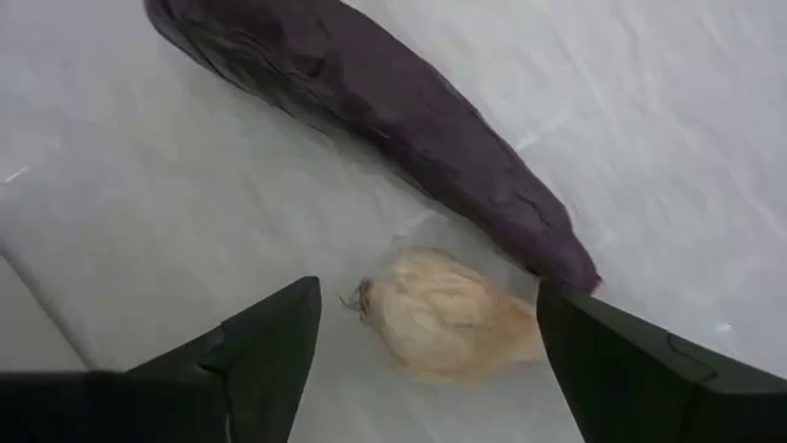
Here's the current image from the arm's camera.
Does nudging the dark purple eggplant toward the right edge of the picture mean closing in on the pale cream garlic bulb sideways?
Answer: yes
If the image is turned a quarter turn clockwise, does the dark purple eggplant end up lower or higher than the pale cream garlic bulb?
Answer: higher
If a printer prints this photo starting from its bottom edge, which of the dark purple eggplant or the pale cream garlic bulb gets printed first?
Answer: the pale cream garlic bulb
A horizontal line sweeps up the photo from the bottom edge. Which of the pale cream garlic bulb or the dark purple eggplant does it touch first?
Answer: the pale cream garlic bulb
